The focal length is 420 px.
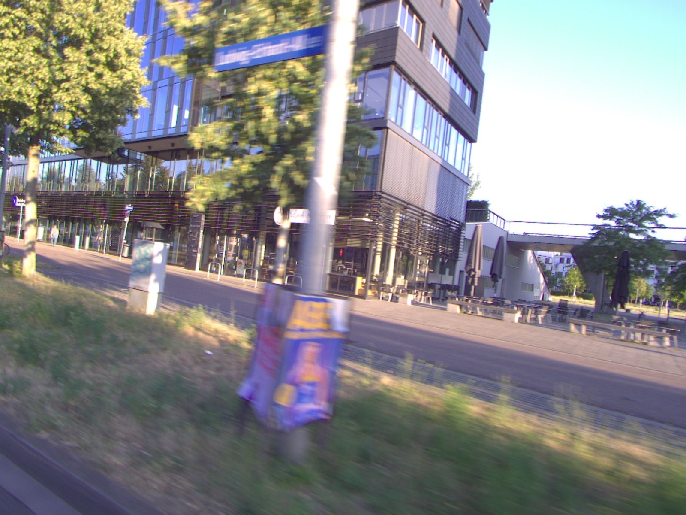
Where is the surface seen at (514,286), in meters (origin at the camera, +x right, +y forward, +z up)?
(17.84, 44.71, -2.87)

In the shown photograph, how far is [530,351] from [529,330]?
4.55 m

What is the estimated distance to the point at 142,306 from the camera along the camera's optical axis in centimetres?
835

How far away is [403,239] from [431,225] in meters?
3.55

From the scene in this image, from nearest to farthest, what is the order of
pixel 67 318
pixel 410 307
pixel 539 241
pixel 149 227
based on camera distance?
pixel 67 318, pixel 410 307, pixel 149 227, pixel 539 241

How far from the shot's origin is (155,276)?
330 inches

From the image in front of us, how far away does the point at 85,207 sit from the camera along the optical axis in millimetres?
37046

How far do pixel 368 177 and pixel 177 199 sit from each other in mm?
26917

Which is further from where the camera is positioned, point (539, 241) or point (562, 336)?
point (539, 241)

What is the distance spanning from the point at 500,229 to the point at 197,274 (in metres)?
26.4

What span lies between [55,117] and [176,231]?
2121 centimetres

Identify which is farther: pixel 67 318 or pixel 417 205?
pixel 417 205

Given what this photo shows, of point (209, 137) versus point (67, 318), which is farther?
point (67, 318)

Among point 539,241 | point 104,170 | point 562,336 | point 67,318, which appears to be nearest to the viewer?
point 67,318

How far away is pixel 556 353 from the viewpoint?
37.9 ft

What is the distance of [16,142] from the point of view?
628 inches

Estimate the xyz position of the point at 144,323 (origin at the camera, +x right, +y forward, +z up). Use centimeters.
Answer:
(-336, 699, -108)

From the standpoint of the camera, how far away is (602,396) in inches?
294

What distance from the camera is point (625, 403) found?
7163mm

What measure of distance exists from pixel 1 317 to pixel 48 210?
44.3 m

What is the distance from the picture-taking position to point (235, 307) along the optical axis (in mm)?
13055

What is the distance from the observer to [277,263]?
233 inches

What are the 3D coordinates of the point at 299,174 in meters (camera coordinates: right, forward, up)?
(-0.49, 4.76, 0.89)
